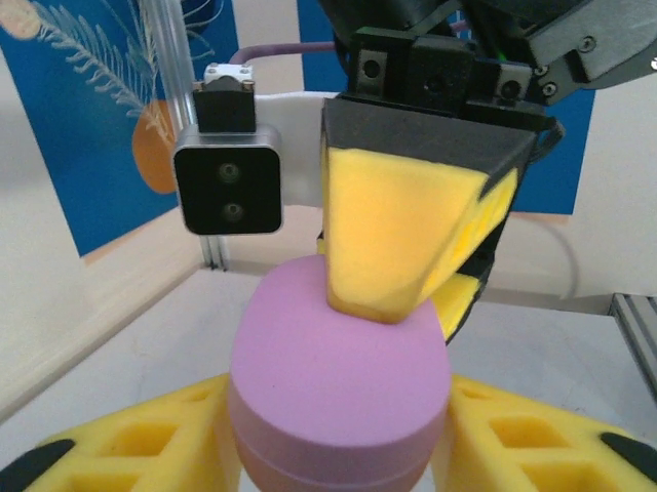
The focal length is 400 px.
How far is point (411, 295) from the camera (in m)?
0.08
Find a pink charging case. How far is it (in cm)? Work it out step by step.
Pixel: (339, 397)
Edges: (231, 373), (449, 373)
Size in pixels = 449 - 231 = 218 px
Real size ≈ 3.6 cm
Depth = focal length × real size / size in pixels = 400 × 3.6 / 218 = 6.6 cm
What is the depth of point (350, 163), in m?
0.09
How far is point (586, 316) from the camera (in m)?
0.57
